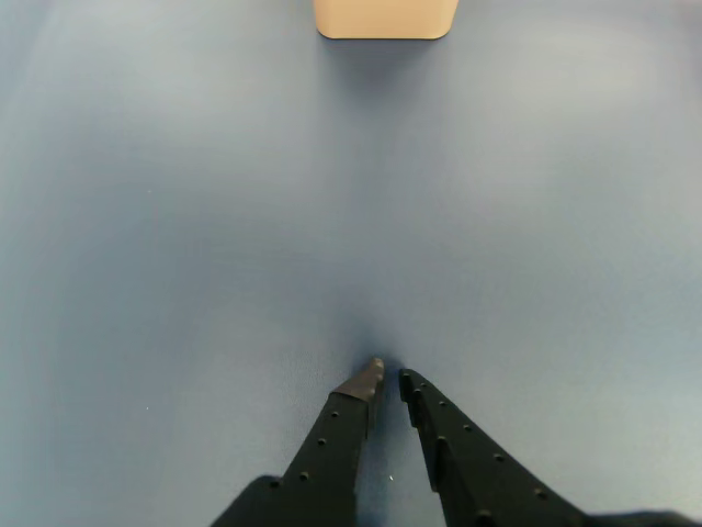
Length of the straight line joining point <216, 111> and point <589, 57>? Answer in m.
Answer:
About 0.198 m.
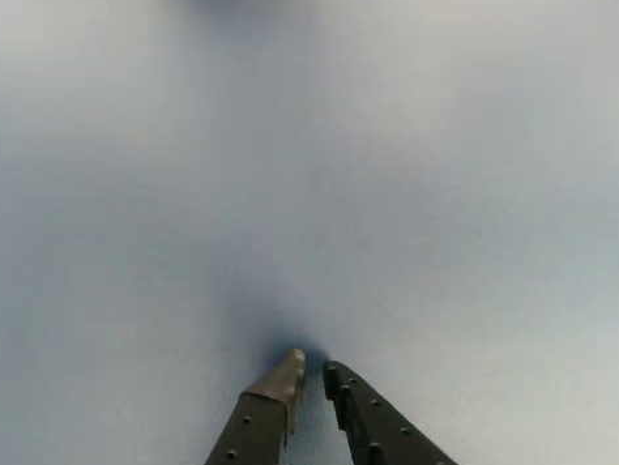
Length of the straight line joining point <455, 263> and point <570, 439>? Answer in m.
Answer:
About 0.078 m.
